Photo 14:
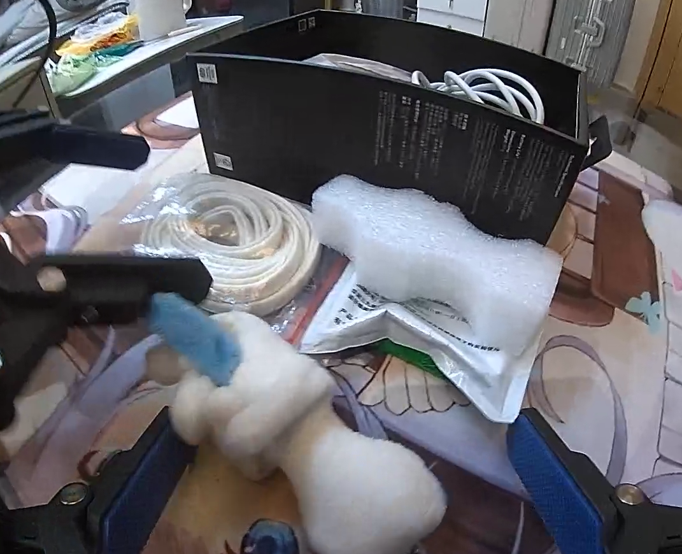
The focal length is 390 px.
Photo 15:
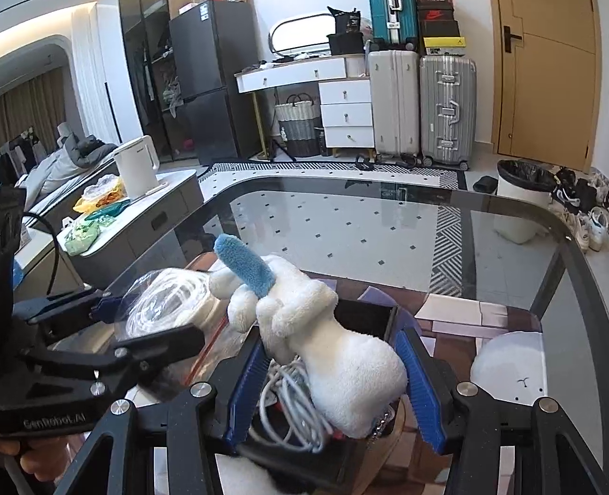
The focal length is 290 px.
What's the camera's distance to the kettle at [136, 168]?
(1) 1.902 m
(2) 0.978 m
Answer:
(2) 0.978 m
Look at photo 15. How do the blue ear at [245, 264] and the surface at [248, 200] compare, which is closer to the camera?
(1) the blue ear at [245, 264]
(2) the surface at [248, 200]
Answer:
(1) the blue ear at [245, 264]
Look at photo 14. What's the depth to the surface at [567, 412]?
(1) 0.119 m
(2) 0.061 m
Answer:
(1) 0.119 m
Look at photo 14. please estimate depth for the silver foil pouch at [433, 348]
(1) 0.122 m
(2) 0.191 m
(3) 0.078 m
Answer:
(1) 0.122 m
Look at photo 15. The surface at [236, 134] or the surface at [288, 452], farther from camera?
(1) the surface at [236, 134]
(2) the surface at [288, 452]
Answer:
(1) the surface at [236, 134]
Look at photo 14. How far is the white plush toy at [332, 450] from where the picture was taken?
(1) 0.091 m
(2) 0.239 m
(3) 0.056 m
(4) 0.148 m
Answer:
(1) 0.091 m
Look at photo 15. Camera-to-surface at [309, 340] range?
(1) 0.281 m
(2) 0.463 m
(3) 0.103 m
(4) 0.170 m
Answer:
(3) 0.103 m
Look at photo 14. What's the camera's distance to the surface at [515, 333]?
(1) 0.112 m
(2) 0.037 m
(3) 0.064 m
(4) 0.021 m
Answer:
(1) 0.112 m
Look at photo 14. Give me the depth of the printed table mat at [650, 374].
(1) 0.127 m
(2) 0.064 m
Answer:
(1) 0.127 m
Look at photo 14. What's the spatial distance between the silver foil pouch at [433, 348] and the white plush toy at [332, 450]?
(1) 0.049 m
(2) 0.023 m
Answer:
(1) 0.049 m
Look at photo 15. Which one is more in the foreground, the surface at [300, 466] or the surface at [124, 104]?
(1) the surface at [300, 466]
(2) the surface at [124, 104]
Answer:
(1) the surface at [300, 466]
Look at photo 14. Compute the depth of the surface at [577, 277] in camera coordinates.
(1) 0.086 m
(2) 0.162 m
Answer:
(2) 0.162 m
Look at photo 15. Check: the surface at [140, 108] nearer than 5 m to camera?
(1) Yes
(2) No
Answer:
(1) Yes
